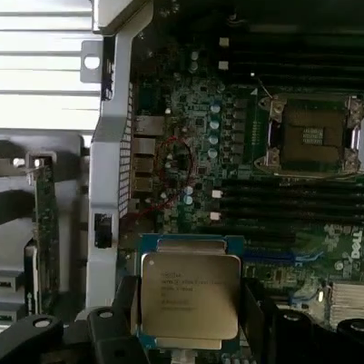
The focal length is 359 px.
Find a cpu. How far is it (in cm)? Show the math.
Location: (188, 295)
Edge pixels: (187, 344), (191, 235)
Apparent span = sqrt((191 - 187)^2 + (344 - 235)^2) = 109 px
Actual span: about 4.2 cm
Depth = focal length * actual span / apparent span = 359 * 4.2 / 109 = 13.8 cm
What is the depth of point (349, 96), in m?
0.327
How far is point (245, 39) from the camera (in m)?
0.333
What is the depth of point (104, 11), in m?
0.196
